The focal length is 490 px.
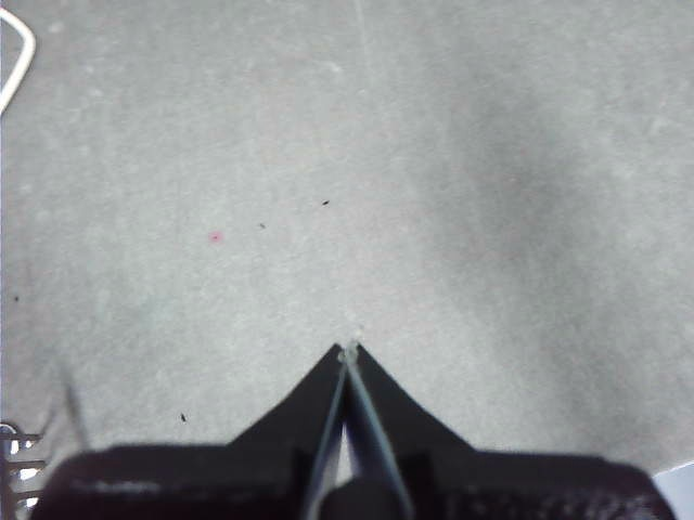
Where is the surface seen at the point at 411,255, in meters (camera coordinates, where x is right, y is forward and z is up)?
(0.041, 0.361, 0.002)

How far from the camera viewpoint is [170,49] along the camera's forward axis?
0.431 m

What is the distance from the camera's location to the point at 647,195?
0.361 meters

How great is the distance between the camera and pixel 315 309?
35.6cm

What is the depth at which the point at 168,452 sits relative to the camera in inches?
2.24

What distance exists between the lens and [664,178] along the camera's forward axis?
1.193ft

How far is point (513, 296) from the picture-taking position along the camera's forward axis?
347 millimetres

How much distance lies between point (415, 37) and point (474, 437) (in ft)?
1.051

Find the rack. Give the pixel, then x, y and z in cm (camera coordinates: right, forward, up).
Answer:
[16, 459], at (-23.1, 33.2, -13.8)

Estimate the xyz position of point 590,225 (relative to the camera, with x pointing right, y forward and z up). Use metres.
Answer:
(0.171, 0.358, 0.024)

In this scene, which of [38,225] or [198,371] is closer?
[198,371]

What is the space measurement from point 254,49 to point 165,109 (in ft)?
0.303

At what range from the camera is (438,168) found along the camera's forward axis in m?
0.380

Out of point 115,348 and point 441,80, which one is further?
point 441,80

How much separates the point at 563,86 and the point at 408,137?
13.0cm

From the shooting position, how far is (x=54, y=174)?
1.321ft

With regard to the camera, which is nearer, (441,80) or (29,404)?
(29,404)

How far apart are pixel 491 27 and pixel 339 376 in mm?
394
